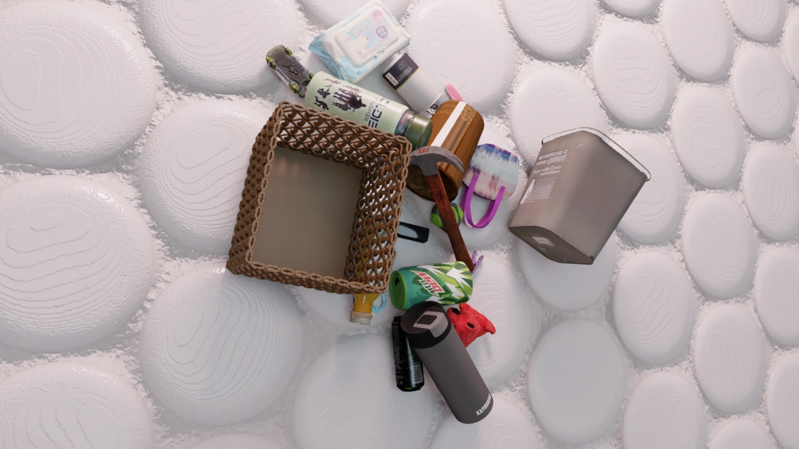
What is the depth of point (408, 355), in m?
1.047
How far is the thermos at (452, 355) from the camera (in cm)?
105.3
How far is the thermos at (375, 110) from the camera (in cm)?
103.4
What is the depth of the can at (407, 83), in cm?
113.7
